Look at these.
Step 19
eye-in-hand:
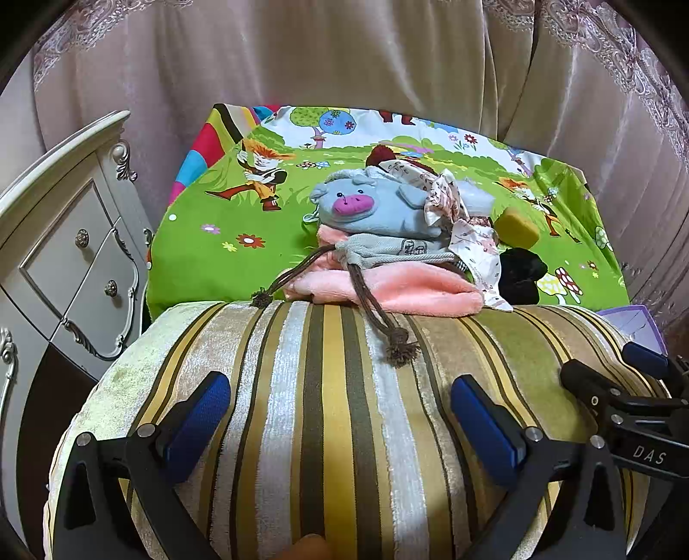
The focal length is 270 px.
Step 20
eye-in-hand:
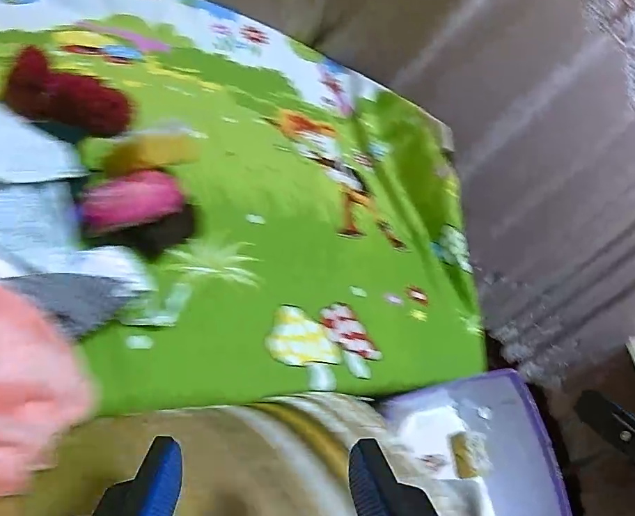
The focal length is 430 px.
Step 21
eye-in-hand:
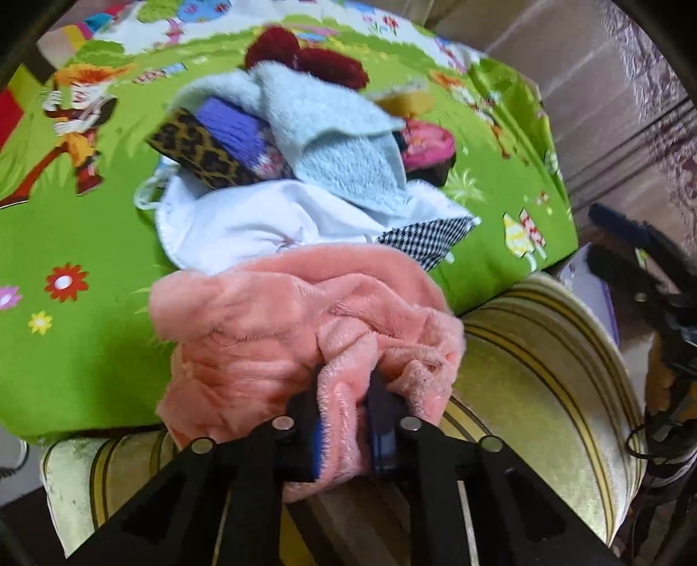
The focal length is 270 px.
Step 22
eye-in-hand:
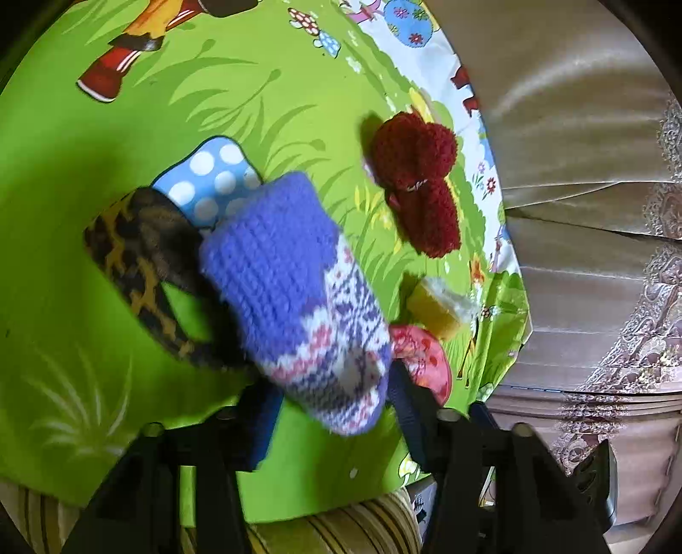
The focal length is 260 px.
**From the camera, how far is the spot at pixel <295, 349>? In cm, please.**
~8.1 centimetres

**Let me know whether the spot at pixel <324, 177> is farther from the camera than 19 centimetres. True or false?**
false

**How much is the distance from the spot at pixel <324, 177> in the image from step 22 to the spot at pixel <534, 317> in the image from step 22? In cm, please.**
~84.9 centimetres

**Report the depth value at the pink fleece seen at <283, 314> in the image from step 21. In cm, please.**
~9.4 centimetres

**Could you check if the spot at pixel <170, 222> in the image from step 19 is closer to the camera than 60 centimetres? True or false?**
true

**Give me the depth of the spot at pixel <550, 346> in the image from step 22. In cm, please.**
~71.2 centimetres

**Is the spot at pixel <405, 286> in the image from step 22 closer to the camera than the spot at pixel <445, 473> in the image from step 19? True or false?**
false

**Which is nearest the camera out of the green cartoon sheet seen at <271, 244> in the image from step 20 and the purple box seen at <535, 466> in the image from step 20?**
the green cartoon sheet

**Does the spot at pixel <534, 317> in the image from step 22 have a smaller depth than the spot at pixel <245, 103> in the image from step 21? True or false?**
false

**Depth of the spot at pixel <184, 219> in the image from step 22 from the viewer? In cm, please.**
~8.0 centimetres

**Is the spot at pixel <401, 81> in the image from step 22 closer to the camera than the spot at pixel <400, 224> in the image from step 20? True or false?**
true

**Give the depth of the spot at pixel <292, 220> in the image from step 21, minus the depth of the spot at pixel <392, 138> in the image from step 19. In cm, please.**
-50.6 centimetres

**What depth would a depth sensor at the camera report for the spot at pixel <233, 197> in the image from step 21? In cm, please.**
~10.6 centimetres

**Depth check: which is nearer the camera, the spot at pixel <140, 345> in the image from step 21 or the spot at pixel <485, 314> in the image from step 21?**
the spot at pixel <140, 345> in the image from step 21

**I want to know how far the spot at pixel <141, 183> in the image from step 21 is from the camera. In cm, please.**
~12.4 centimetres

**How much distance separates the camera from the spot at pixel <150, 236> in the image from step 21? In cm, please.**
~12.0 centimetres

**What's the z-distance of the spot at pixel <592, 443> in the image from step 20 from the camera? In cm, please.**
~160.9 centimetres

